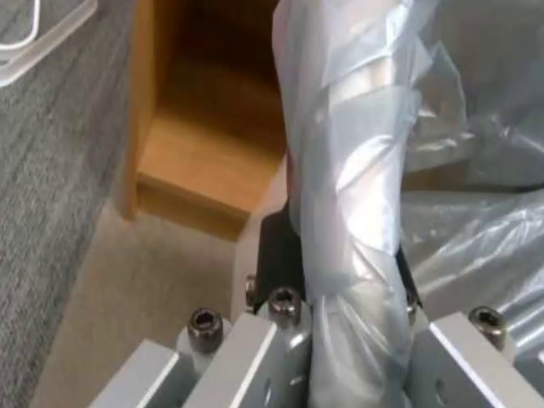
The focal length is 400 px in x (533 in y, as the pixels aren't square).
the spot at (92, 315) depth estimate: 17 inches.
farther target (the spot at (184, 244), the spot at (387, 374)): The spot at (184, 244).
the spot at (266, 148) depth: 21 inches.
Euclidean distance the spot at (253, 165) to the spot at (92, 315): 9 inches.
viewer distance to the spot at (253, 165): 20 inches.
